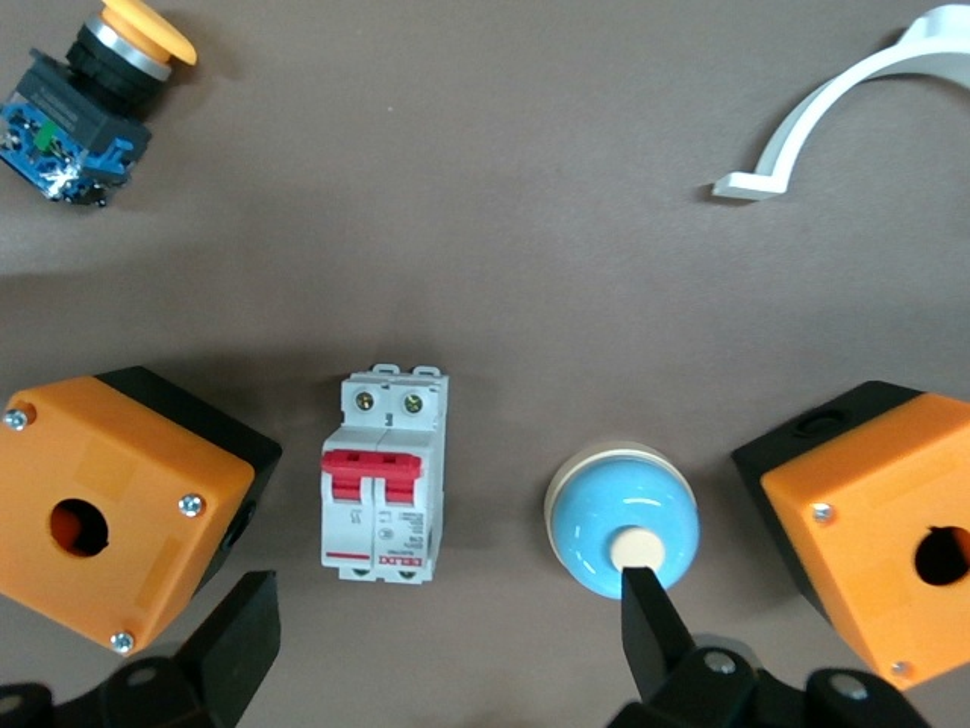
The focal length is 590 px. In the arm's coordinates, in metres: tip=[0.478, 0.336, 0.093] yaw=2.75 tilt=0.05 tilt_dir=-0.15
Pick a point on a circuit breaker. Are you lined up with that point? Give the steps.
Circuit breaker: pixel (384, 493)
Where the gripper would land: (472, 473)
Gap right in the picture ≈ -0.024 m
Gap up in the picture ≈ 0.015 m (measured in the arm's xy plane; from this camera angle, the point appears below the landing spot)
Picture right, in the arm's axes = (cos(yaw), sin(yaw)) = (cos(2.75), sin(2.75)) = (-0.924, 0.382)
Picture up, in the arm's axes = (-sin(yaw), cos(yaw)) = (-0.382, -0.924)
Move = gap right · picture right + gap up · picture up = -0.024 · (-0.924, 0.382) + 0.015 · (-0.382, -0.924) = (0.016, -0.023) m
New position = tip + move = (0.478, 0.336) + (0.016, -0.023) = (0.494, 0.313) m
Distance to move = √(0.016² + (-0.023)²) = 0.028 m
Lined up (within 0.02 m)? 0.028 ≥ 0.02, so no
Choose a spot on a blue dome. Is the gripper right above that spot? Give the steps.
Blue dome: pixel (623, 516)
Where the gripper would land: (472, 473)
Gap right in the picture ≈ 0.059 m
Gap up in the picture ≈ -0.005 m
Picture right, in the arm's axes = (cos(yaw), sin(yaw)) = (cos(2.75), sin(2.75)) = (-0.924, 0.382)
Picture up, in the arm's axes = (-sin(yaw), cos(yaw)) = (-0.382, -0.924)
Move = gap right · picture right + gap up · picture up = 0.059 · (-0.924, 0.382) + (-0.005) · (-0.382, -0.924) = (-0.053, 0.027) m
New position = tip + move = (0.478, 0.336) + (-0.053, 0.027) = (0.425, 0.363) m
Distance to move = √((-0.053)² + 0.027²) = 0.059 m
Lined up (within 0.02 m)? 0.059 ≥ 0.02, so no
